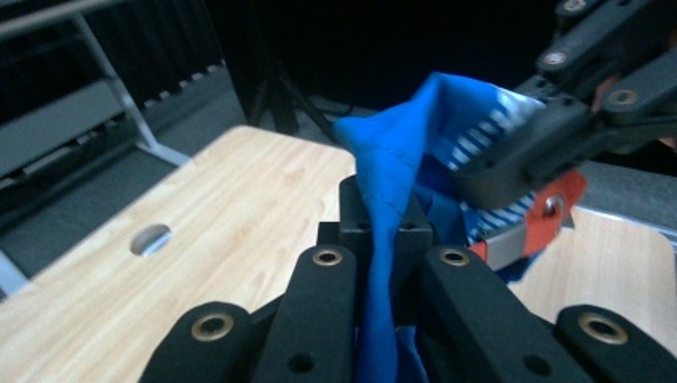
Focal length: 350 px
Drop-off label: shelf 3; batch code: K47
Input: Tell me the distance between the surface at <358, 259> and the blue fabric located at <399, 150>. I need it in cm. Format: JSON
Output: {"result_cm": 2.9}
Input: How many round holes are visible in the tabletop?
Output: There is one round hole.
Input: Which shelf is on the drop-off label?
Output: Shelf 3
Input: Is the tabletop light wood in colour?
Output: Yes, it is.
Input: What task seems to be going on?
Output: Handling a piece of fabric with grippers
